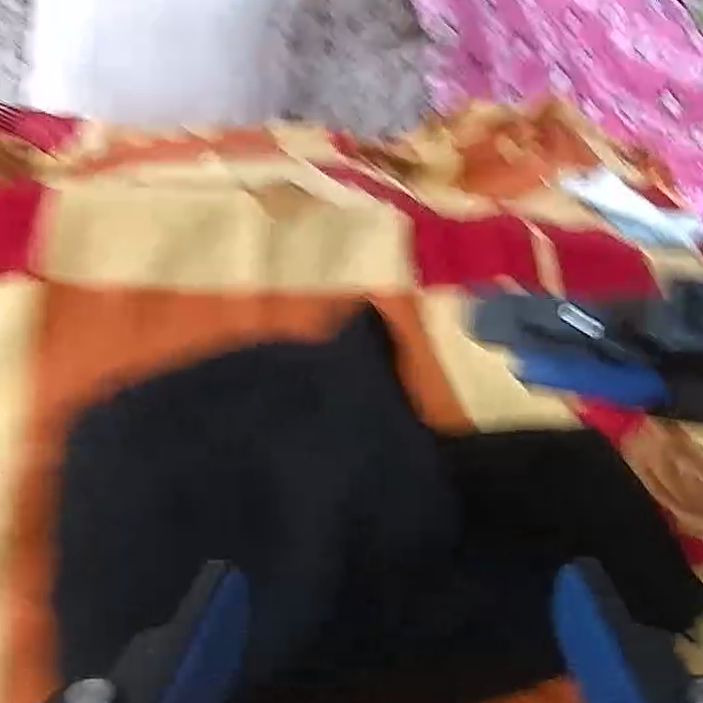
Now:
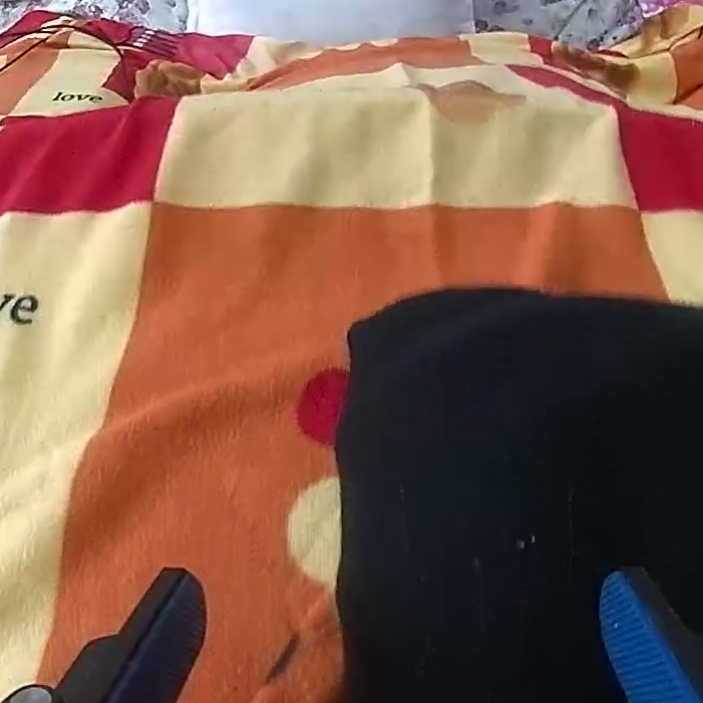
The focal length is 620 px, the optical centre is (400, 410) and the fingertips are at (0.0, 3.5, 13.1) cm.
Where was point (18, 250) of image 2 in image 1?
out of view
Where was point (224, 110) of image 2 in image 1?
[90, 201]
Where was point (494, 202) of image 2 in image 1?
[309, 288]
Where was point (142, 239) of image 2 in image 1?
[29, 307]
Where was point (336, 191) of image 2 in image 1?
[187, 274]
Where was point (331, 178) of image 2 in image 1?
[182, 263]
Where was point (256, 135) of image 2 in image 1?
[119, 224]
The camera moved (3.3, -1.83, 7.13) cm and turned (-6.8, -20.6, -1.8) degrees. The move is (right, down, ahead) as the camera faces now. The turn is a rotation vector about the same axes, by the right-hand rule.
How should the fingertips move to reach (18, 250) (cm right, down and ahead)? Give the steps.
In image 1: out of view, so can't triangulate
Depth ~ 24.9 cm
Right of the camera ~ -18.3 cm
Down from the camera ~ -7.7 cm
Offset = (right, down, depth) - fingertips = (-18.3, -7.7, 24.9) - (0.0, 3.5, 13.1) = (-18.3, -11.2, 11.8) cm
If I closed now, would that point be between the fingertips? no
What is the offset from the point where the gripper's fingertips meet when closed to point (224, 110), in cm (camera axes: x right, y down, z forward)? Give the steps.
In image 1: (90, 201)
Lens distortion: too large to triangulate
Depth ~ 28.1 cm
Right of the camera ~ -9.0 cm
Down from the camera ~ -15.3 cm
Offset = (right, down, depth) - fingertips = (-9.0, -15.3, 28.1) - (0.0, 3.5, 13.1) = (-9.0, -18.8, 15.0) cm
If I closed now, would that point be between the fingertips? no
